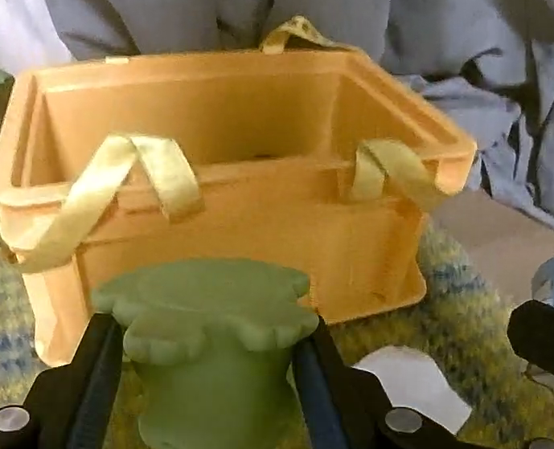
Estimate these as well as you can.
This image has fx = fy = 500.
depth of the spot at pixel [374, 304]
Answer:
357mm
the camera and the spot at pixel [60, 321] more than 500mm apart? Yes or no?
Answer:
no
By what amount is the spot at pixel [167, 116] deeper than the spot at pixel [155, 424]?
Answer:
287mm
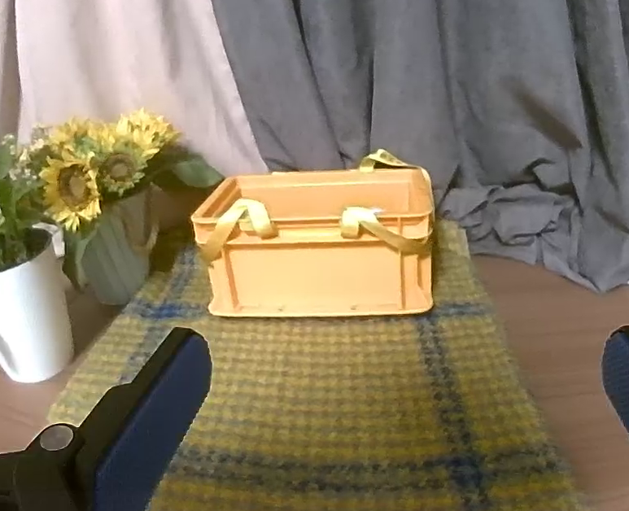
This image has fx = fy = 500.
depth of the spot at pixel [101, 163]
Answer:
583mm
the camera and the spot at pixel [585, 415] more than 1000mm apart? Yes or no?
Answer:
no
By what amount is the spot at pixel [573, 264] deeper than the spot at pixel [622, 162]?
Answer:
139mm
